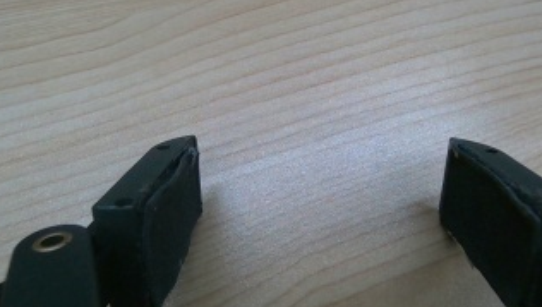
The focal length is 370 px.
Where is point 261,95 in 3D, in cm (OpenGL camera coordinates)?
(-0.3, 2.0, -12.9)

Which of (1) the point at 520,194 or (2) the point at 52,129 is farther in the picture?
(2) the point at 52,129

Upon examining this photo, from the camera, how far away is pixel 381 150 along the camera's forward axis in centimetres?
12.0

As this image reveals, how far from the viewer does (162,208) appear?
0.071m

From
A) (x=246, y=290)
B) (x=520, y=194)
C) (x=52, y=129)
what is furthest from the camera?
(x=52, y=129)

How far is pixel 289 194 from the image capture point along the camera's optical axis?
0.374ft

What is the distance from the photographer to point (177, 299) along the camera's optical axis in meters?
0.102

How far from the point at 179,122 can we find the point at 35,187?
0.047 m

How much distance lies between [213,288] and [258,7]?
0.105 meters

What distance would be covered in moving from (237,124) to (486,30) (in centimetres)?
10.5

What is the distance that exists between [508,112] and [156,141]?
120 mm

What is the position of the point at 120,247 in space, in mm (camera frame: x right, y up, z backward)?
(-26, -16, -65)

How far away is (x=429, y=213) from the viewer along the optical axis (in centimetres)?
11.1

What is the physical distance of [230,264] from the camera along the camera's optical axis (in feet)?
0.347

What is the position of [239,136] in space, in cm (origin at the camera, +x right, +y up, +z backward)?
(-1.0, 0.6, -12.2)

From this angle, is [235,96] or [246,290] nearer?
[246,290]

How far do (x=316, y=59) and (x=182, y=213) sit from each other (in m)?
0.080

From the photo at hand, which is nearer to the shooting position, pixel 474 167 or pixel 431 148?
pixel 474 167

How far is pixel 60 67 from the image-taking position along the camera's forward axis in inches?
5.28

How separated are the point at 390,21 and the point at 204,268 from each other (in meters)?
0.113

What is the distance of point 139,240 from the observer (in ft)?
0.212

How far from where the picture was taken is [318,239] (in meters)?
0.109

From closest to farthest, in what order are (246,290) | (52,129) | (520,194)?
(520,194)
(246,290)
(52,129)
